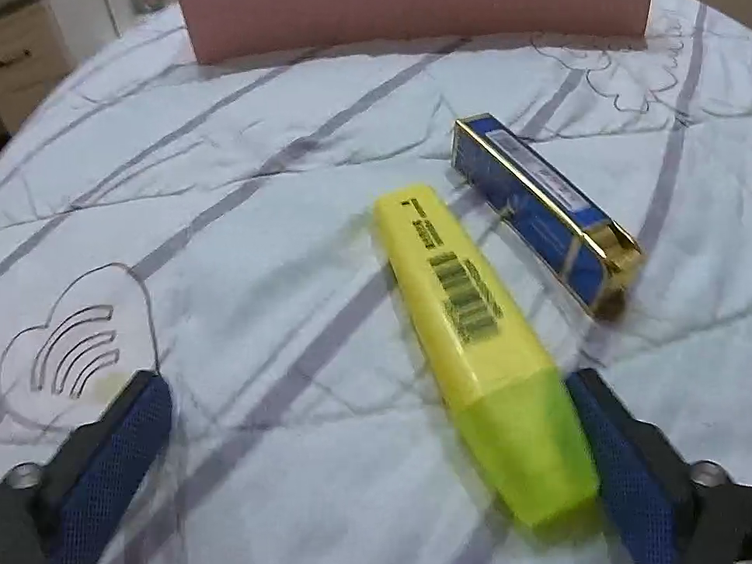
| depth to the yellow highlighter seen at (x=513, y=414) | 92 mm |
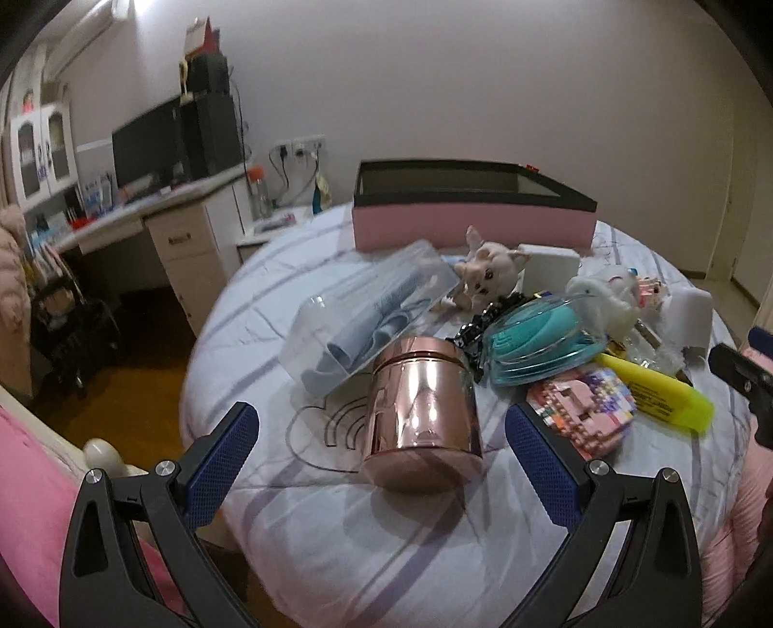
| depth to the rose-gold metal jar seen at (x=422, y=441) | 87 mm |
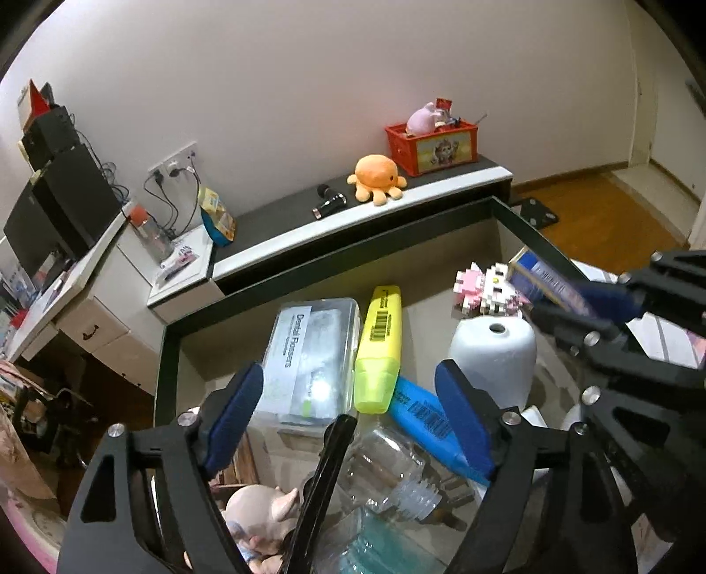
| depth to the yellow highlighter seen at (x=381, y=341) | 159 mm |
